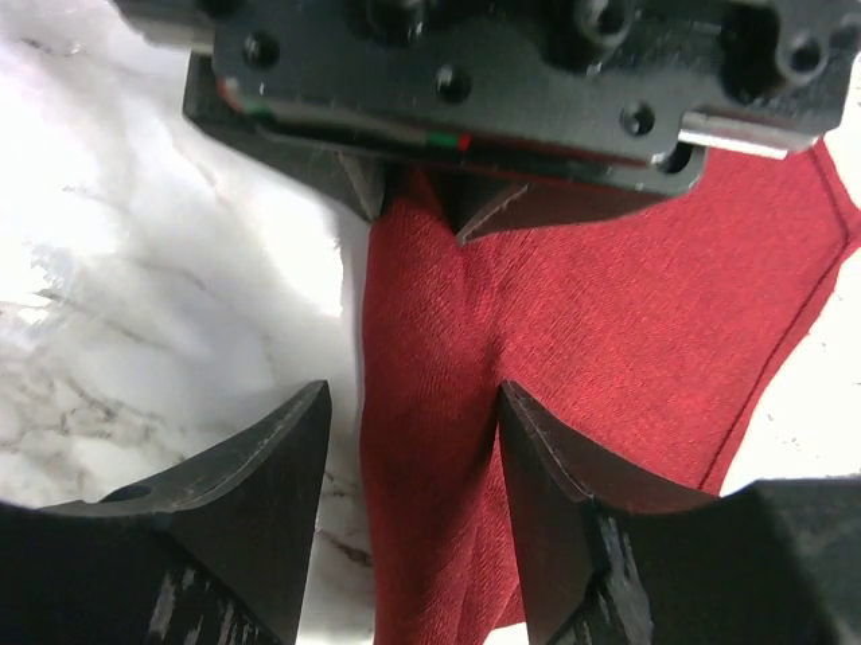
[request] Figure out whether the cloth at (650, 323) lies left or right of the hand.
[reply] right
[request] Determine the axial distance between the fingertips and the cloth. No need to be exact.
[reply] 0.05 metres
